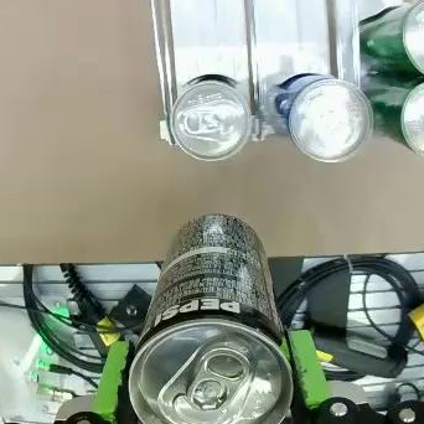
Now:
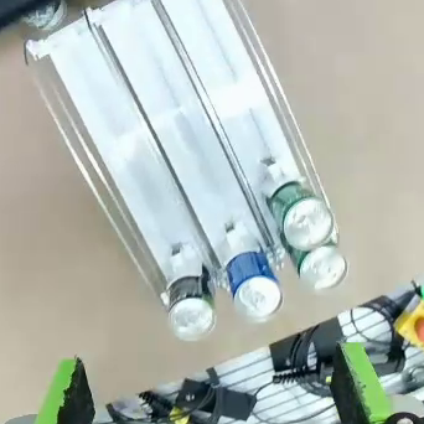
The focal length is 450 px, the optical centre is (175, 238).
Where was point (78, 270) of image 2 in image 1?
[64, 47]
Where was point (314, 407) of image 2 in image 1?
hidden
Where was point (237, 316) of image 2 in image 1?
[249, 195]
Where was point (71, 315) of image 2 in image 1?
[27, 109]
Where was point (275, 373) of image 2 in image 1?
hidden
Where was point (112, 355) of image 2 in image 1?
[57, 188]
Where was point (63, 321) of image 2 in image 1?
[13, 116]
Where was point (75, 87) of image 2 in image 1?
out of view
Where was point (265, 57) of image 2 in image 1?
out of view
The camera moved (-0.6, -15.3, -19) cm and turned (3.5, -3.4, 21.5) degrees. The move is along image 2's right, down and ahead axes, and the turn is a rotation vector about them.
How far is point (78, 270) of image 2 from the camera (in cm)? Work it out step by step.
In image 1: (64, 47)
Lens distortion: too large to triangulate
Depth ≈ 59.5 cm
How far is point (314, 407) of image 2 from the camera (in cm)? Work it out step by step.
In image 1: hidden, so can't triangulate
Depth ≈ 84.9 cm
